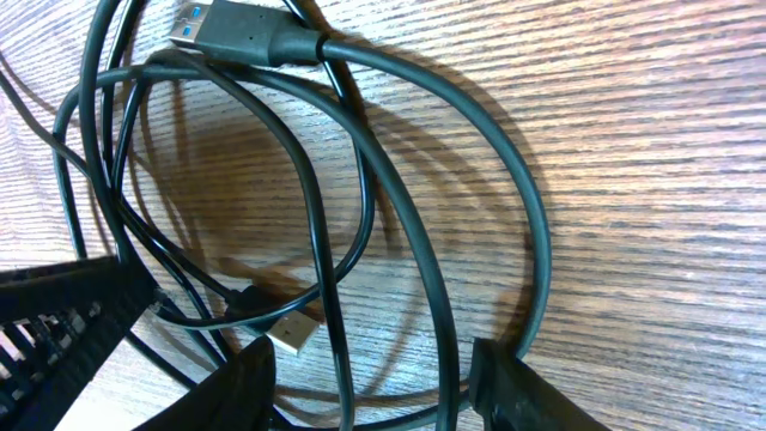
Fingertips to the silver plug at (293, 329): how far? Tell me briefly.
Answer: It measures 3.9 centimetres.
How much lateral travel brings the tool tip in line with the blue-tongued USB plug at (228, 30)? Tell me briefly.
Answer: Should be 3.9 centimetres left.
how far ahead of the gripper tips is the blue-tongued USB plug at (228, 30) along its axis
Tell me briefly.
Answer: 3.7 centimetres in the pointing direction.
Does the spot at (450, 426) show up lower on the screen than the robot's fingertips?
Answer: Yes.
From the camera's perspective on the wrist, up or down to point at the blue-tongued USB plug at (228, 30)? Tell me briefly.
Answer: Looks like up.
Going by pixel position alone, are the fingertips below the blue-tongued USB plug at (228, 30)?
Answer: Yes.
